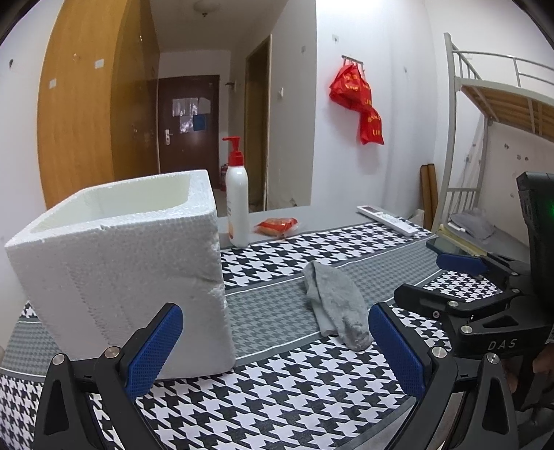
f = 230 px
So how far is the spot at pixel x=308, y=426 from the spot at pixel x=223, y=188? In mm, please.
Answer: The real-world distance between the spot at pixel x=308, y=426 and the spot at pixel x=223, y=188 is approximately 3824 mm.
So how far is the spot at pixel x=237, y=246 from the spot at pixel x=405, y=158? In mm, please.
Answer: The real-world distance between the spot at pixel x=237, y=246 and the spot at pixel x=405, y=158 is approximately 1983 mm.
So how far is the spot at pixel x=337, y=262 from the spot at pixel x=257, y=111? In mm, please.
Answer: The real-world distance between the spot at pixel x=337, y=262 and the spot at pixel x=257, y=111 is approximately 2676 mm.
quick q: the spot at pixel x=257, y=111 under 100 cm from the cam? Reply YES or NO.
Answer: NO.
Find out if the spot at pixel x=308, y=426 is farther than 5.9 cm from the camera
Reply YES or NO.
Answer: YES.
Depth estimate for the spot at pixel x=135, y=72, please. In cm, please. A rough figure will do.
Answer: The z-distance from the camera to the spot at pixel x=135, y=72 is 133 cm.
